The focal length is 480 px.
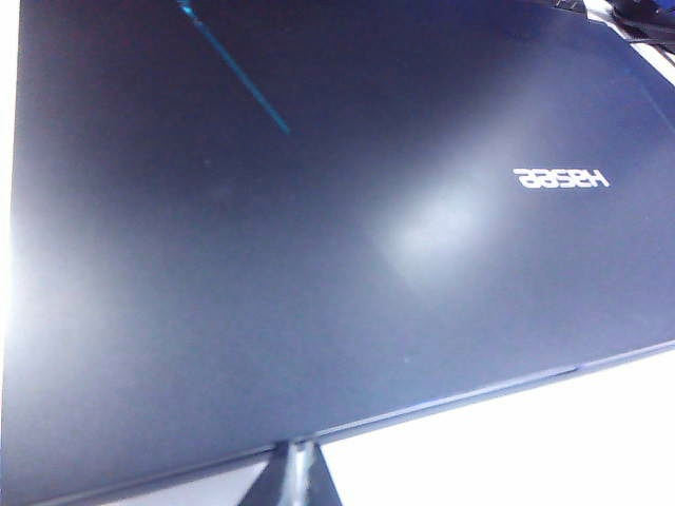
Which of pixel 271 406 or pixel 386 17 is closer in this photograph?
pixel 271 406

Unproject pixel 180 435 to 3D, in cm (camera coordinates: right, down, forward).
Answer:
(-3.2, 3.5, 9.3)

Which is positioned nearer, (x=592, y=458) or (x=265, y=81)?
(x=592, y=458)

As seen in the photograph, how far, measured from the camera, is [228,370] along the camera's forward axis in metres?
0.103

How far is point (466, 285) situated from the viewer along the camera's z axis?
140mm

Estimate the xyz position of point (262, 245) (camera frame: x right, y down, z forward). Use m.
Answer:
(-0.022, -0.002, 0.126)

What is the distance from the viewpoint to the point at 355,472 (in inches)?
4.21

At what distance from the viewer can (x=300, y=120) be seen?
0.162 metres

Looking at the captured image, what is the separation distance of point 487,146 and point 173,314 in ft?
0.447

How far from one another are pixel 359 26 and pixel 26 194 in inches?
6.16

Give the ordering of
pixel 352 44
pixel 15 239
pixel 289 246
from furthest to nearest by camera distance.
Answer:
pixel 352 44 → pixel 289 246 → pixel 15 239

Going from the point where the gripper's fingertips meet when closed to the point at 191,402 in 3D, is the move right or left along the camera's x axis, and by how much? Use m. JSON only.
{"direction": "left", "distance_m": 0.022}

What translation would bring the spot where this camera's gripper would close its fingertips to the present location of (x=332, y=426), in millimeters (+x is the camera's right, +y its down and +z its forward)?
(6, -1, 8)

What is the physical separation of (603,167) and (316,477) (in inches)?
7.38

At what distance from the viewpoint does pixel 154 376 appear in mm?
98

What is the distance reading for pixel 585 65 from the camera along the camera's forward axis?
270mm

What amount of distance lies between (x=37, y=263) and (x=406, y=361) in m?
0.087

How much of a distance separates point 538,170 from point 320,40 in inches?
4.04

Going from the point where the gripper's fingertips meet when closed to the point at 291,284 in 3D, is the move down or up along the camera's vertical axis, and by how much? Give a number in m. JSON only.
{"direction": "up", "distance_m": 0.030}

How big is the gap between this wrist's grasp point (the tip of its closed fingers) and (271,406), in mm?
11

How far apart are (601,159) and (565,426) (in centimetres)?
12.9

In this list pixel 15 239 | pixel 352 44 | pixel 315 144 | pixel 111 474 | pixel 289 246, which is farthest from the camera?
pixel 352 44

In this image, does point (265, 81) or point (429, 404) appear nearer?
point (429, 404)

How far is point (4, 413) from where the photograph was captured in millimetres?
86

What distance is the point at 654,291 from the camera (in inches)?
6.57

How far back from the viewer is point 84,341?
98mm

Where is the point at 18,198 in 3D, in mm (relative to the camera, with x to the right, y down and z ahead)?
(-77, -13, 113)
